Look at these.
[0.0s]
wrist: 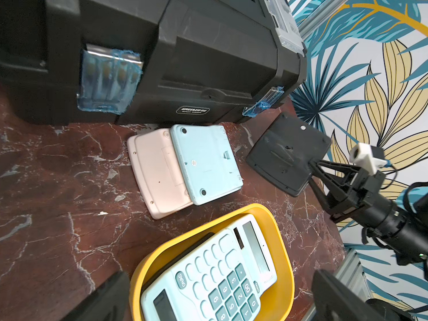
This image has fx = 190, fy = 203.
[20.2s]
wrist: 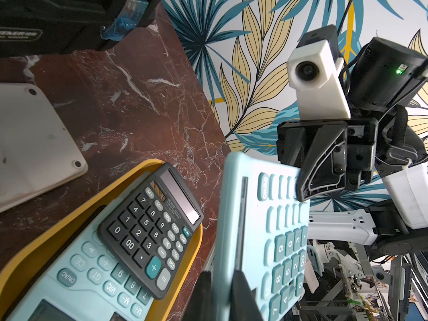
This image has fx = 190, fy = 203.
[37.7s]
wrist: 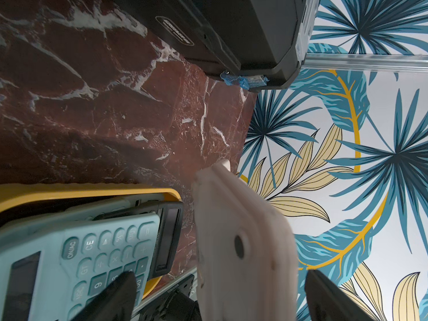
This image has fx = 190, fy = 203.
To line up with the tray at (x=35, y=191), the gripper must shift left.
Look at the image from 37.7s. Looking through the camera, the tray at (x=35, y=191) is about 15 centimetres away.
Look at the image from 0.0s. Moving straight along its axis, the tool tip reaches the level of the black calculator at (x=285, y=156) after 28 centimetres.
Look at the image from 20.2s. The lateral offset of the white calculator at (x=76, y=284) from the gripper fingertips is 14 centimetres to the left.
